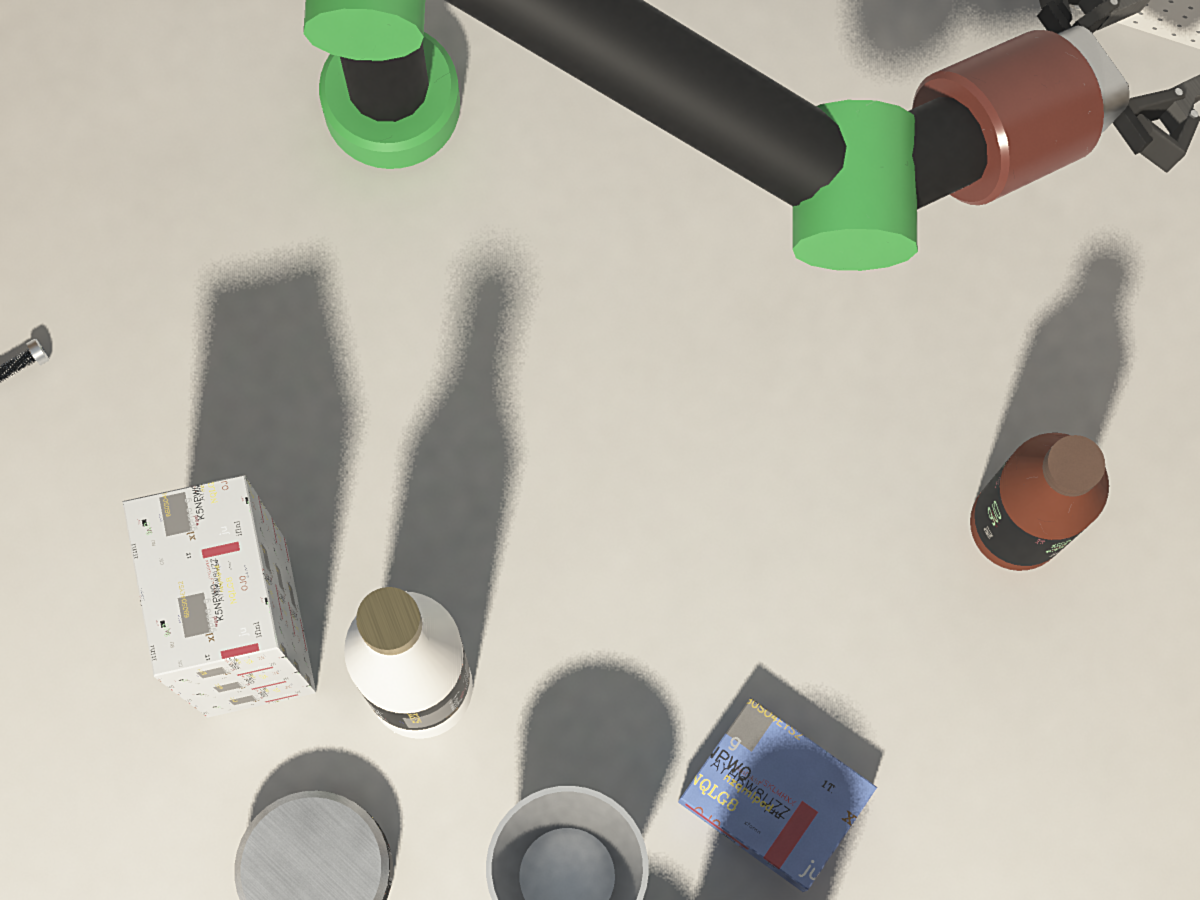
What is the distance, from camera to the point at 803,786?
1187mm

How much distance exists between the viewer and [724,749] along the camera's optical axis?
119.1cm

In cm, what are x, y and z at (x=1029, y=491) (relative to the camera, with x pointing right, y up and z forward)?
(22.9, -2.2, 113.6)

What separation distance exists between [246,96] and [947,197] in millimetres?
436

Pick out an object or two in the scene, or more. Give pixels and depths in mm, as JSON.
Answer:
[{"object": "box", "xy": [777, 795], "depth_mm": 1186}]

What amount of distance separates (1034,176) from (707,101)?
0.198 m

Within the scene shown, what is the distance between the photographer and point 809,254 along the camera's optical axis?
109.4cm

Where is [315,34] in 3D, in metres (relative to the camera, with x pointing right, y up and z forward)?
(-0.152, 0.221, 1.134)

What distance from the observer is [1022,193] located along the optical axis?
130.5cm

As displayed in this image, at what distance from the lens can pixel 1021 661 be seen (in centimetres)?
123.4

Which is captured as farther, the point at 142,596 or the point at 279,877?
the point at 279,877

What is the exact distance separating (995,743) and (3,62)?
2.391 feet

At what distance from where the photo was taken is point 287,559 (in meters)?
1.226

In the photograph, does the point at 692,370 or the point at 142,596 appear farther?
the point at 692,370

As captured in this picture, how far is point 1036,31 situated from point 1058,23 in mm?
36

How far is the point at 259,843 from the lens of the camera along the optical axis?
45.94 inches

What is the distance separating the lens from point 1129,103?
1159 mm
